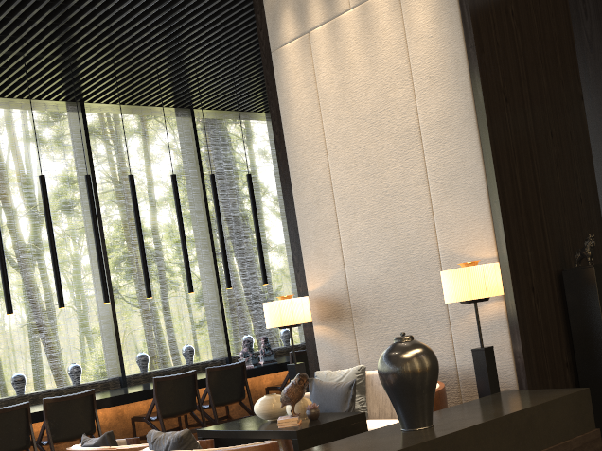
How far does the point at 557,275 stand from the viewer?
5.80 meters

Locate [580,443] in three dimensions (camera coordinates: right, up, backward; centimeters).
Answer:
(154, -120, -453)

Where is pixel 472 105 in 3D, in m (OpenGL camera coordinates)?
(1.14, 0.79, -5.66)

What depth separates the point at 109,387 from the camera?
9.28 meters

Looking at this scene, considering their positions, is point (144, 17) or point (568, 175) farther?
point (144, 17)

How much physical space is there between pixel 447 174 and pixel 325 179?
4.02 ft

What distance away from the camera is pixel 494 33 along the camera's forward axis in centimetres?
578

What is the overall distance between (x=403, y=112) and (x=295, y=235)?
4.94ft

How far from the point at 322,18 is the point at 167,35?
1912 millimetres

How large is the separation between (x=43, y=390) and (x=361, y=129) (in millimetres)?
4669

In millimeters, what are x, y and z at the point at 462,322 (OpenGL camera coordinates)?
(1119, -676, -5776)

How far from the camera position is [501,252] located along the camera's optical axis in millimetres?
5519

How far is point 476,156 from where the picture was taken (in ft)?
18.5

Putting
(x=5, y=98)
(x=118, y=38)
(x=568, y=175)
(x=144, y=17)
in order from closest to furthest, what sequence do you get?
(x=568, y=175), (x=144, y=17), (x=118, y=38), (x=5, y=98)

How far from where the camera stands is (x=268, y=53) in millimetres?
7202

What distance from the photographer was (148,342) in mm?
9703

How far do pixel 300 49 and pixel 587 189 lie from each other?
2492 millimetres

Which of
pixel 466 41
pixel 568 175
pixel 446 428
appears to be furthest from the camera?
pixel 568 175

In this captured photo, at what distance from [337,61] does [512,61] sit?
138 centimetres

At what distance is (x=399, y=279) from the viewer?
6.19 m

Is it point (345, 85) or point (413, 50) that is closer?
point (413, 50)

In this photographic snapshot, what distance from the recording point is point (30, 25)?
727 centimetres

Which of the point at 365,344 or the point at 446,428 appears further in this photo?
the point at 365,344
